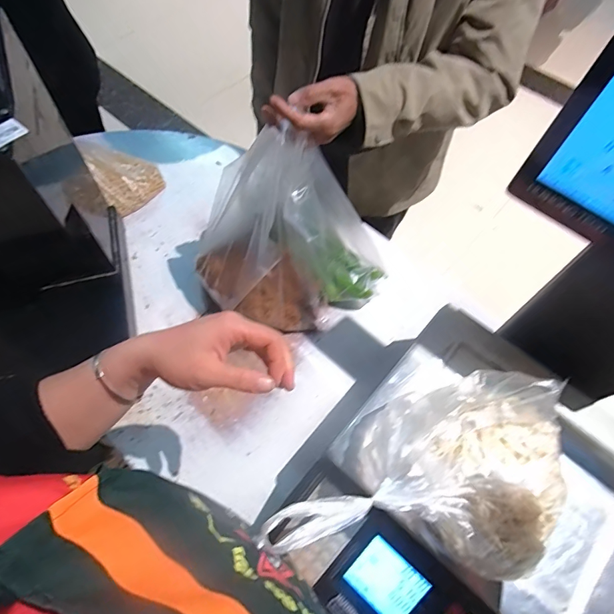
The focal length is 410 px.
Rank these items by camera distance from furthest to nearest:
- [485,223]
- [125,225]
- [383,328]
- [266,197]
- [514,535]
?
[485,223]
[125,225]
[383,328]
[266,197]
[514,535]

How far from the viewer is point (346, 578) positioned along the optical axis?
0.526 metres

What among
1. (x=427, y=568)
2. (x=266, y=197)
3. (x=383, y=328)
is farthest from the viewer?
(x=383, y=328)

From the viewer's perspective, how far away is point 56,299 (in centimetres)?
70.7

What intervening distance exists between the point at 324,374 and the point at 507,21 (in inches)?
22.90

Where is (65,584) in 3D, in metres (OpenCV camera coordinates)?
(-0.131, 0.150, 0.227)

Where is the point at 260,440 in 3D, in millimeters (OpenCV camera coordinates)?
(-75, 215, 668)

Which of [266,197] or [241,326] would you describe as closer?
[241,326]

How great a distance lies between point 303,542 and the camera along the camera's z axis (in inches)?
15.23

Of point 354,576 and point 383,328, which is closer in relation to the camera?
point 354,576

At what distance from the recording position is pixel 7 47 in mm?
458

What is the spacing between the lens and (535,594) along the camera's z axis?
1.532ft

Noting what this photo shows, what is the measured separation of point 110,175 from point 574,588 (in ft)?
3.262

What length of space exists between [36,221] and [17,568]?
16.70 inches

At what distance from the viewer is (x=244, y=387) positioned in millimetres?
342

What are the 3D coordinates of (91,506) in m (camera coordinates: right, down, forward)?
(-0.148, 0.136, 0.286)

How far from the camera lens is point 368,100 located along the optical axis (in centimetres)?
53.2

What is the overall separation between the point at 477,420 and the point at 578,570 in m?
0.207

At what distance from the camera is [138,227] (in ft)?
2.815

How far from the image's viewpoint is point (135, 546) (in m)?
0.278

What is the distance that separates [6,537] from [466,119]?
693 millimetres

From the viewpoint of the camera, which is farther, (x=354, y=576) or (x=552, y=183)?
(x=354, y=576)

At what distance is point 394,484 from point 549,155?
0.349m
